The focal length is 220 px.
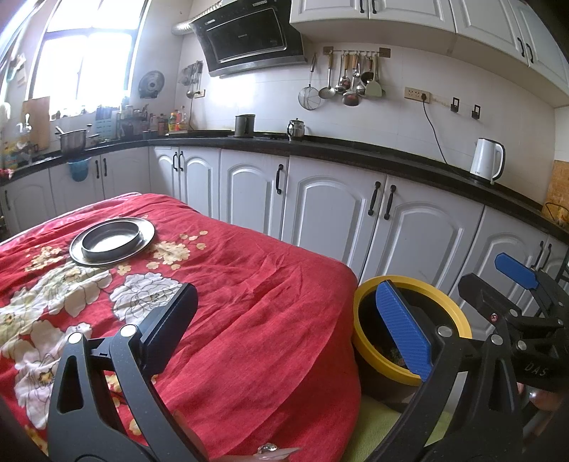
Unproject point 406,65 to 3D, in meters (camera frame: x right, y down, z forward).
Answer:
(0.720, -0.944, 0.871)

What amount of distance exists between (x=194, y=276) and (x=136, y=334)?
0.26m

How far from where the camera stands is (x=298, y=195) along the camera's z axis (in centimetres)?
89.2

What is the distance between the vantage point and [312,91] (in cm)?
119.0

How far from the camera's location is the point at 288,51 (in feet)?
3.56

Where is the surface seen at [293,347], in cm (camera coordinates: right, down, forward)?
(1.1, 13.2, 21.3)

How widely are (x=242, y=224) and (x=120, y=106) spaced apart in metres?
1.71

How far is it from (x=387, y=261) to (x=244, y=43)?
165.4cm

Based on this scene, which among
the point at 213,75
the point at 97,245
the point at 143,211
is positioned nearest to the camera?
the point at 97,245

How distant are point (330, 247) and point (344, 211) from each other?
0.550 ft

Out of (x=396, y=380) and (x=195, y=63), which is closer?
(x=396, y=380)

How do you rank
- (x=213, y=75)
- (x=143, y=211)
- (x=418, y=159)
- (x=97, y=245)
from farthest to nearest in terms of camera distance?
1. (x=213, y=75)
2. (x=418, y=159)
3. (x=143, y=211)
4. (x=97, y=245)

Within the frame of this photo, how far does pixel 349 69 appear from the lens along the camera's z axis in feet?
3.42

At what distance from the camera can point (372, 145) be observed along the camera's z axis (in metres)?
1.16

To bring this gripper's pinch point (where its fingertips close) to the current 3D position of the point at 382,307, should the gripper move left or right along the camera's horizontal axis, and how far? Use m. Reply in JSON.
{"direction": "right", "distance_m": 0.053}

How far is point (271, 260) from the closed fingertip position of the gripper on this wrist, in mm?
237

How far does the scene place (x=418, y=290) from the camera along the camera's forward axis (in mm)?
417

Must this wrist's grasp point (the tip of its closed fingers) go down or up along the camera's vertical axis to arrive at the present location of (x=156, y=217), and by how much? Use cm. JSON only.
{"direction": "up", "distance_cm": 5.5}

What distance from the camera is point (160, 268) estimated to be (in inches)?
11.96

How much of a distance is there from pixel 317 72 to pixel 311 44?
230 mm

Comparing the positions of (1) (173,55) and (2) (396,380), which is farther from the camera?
(1) (173,55)

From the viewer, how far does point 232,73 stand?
1.46 meters

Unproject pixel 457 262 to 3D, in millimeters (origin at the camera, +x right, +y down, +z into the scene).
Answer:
(650, 137, 623)

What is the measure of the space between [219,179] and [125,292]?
3.056 feet

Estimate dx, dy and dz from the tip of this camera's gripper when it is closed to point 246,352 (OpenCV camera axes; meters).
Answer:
(-0.039, 0.097, 0.068)

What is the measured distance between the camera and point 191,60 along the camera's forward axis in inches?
63.74
